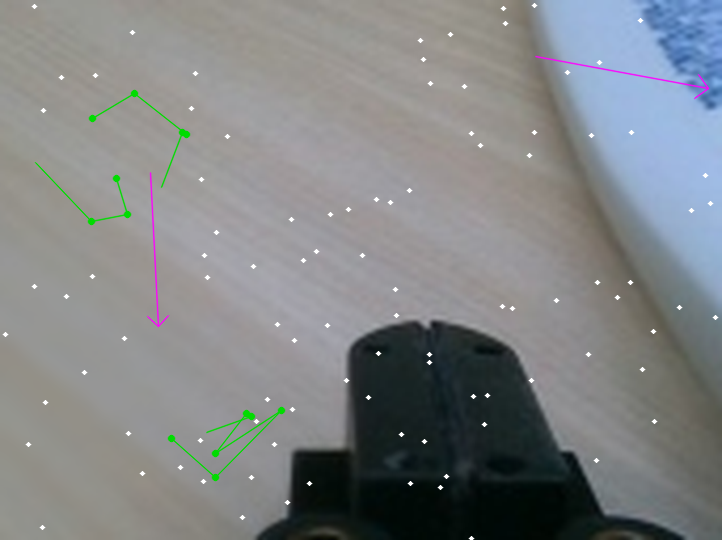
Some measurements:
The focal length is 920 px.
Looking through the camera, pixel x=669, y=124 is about 13 cm away.
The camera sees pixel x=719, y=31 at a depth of 14 cm.
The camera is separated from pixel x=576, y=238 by 16 cm.
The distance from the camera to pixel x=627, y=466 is 13 cm.
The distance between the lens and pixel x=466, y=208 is 16 cm.
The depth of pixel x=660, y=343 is 14 cm.
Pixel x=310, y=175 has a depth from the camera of 17 cm.
